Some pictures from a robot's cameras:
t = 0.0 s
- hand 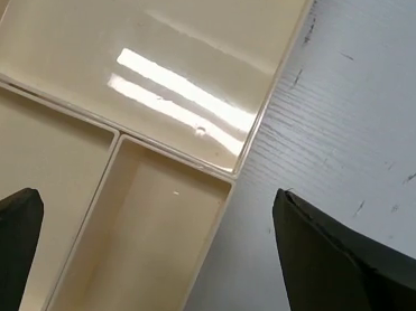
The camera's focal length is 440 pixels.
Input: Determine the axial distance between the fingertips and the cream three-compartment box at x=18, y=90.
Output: 11.8 cm
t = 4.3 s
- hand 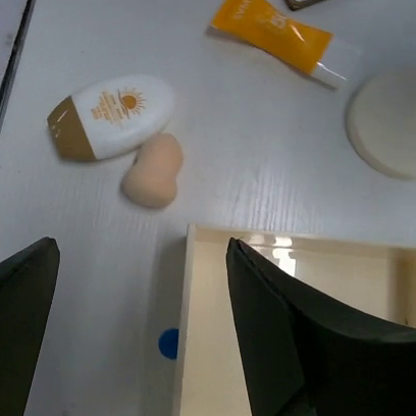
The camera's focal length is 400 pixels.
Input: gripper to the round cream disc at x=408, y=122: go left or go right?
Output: Right
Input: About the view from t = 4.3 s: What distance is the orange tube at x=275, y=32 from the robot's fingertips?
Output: 23.4 cm
